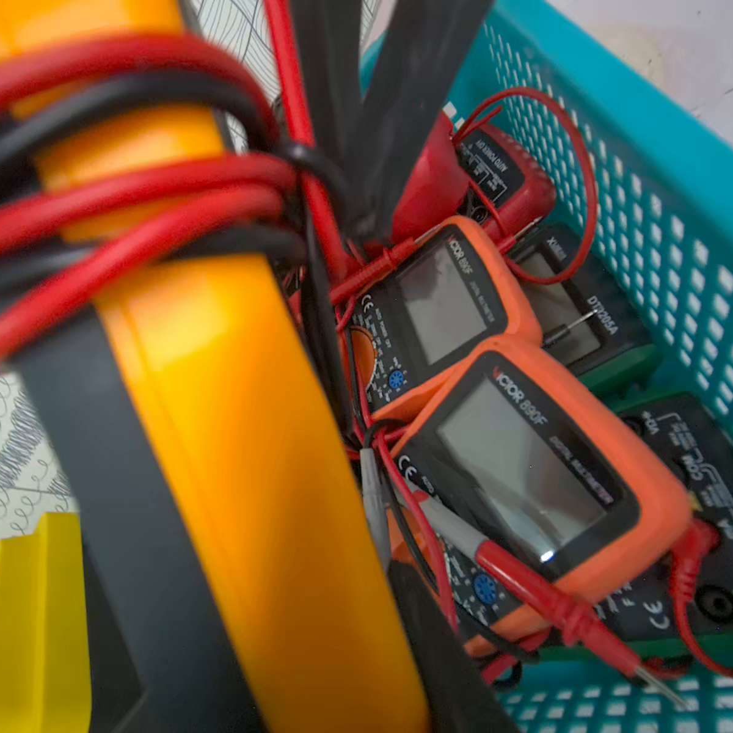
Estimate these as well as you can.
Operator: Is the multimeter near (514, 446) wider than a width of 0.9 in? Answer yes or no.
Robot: yes
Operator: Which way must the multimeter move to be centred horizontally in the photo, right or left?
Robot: left
